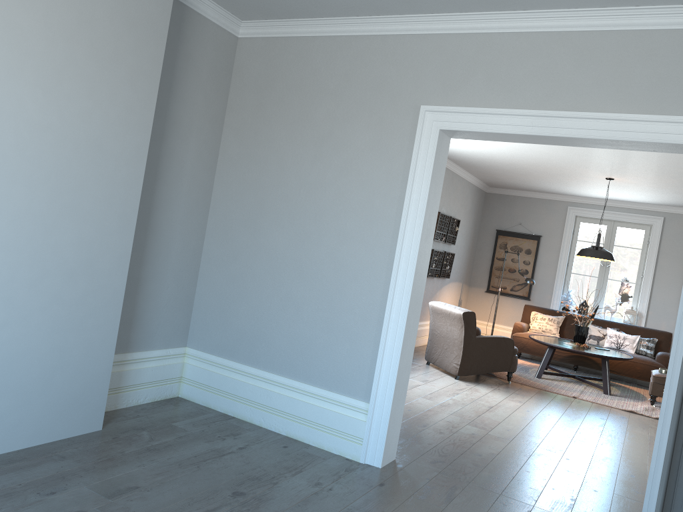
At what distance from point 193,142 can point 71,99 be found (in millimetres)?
1209

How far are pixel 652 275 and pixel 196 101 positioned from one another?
8.03m

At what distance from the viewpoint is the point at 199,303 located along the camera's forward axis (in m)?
4.32

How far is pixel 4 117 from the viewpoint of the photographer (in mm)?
2648

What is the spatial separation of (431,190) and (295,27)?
1.52m

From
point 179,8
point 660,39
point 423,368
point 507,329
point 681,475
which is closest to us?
point 681,475

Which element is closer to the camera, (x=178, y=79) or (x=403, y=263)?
(x=403, y=263)

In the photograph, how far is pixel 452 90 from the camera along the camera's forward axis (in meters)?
3.53

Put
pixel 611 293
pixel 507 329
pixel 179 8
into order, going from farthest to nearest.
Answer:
pixel 507 329 > pixel 611 293 > pixel 179 8

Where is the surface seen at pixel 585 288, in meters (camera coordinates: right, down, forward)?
(4.07, 0.60, 9.84)

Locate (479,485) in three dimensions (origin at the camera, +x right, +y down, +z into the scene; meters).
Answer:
(0.83, 1.40, 3.57)

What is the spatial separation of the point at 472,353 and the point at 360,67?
12.9ft

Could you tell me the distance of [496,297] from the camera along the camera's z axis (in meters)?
10.5

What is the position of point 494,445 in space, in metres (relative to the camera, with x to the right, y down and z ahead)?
(1.15, 1.45, 4.43)

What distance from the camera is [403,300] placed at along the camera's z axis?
11.7 feet

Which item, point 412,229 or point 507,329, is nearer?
point 412,229

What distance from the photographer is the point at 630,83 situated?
121 inches

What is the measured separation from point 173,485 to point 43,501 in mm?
576

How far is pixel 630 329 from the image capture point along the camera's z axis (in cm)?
891

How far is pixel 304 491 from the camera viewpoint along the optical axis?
3.05m

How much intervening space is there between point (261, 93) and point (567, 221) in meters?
7.29

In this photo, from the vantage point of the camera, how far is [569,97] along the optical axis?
3212mm

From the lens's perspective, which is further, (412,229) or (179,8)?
(179,8)
